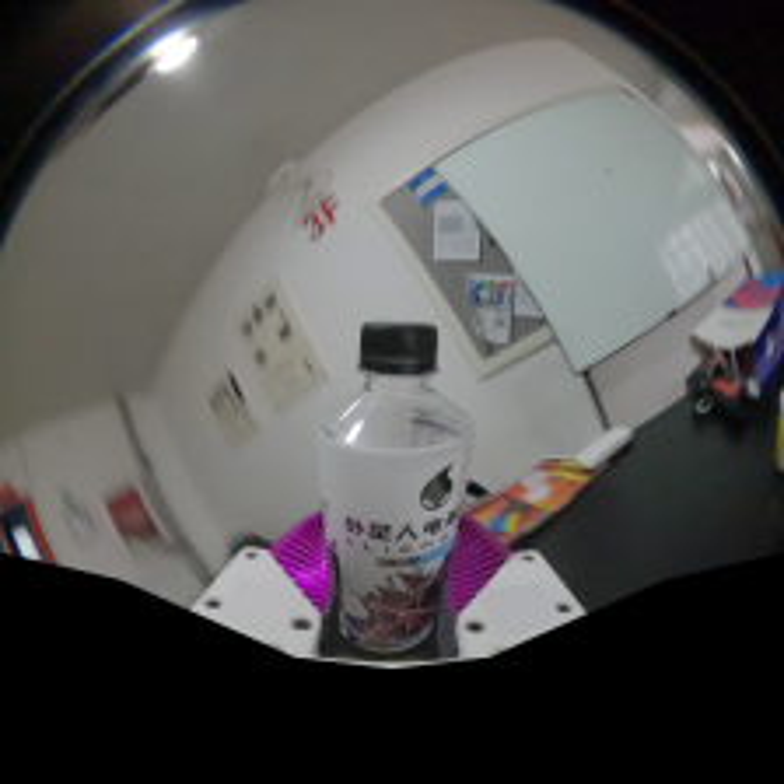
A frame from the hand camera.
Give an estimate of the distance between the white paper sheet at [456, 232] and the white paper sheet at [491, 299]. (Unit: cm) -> About 34.8 centimetres, straight-line.
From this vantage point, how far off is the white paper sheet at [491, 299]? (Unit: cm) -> Around 124.7 centimetres.
